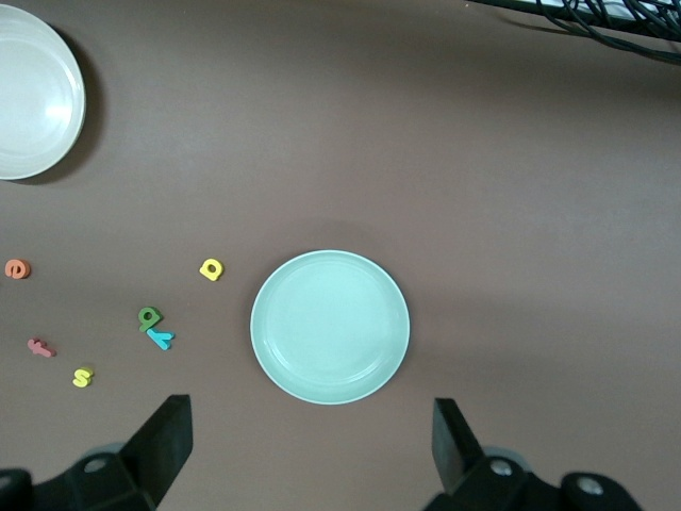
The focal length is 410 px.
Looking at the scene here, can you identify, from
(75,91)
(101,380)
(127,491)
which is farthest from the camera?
(101,380)

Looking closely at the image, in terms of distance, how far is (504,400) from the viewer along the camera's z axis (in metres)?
0.552

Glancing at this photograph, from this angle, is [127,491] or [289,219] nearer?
[127,491]

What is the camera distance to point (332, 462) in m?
0.565

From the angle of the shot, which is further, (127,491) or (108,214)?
(108,214)

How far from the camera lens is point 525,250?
20.79 inches

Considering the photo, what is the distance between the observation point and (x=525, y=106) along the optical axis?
0.507 m

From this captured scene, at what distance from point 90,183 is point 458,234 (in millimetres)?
474

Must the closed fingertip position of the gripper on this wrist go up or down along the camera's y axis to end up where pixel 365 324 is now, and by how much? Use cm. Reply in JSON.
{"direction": "down", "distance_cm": 2.7}

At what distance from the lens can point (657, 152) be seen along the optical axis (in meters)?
0.513

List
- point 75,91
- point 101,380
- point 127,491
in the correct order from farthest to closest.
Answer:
point 101,380
point 75,91
point 127,491

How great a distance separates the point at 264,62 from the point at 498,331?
45.4 cm

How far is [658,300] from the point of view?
535 mm

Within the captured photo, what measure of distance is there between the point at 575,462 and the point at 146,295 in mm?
624

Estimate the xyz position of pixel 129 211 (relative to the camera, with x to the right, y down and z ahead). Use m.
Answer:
(-0.275, -0.059, 0.526)

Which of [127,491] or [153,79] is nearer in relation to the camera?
[127,491]

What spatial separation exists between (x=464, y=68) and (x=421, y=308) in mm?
304

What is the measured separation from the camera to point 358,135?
51.3cm

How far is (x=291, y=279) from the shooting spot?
0.526 meters

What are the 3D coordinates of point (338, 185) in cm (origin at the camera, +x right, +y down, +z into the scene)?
(-0.5, -9.0, 52.0)

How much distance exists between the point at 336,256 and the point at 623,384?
16.64 inches

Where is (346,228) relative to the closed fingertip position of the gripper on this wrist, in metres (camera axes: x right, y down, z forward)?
(0.015, -0.097, 0.363)

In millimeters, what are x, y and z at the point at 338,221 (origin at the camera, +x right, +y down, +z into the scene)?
(-6, -45, 525)

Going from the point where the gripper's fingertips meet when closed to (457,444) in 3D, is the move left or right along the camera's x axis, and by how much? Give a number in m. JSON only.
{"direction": "right", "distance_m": 0.043}

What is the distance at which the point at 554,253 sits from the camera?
528mm

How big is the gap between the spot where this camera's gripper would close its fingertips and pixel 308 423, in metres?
0.429

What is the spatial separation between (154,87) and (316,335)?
0.372 metres
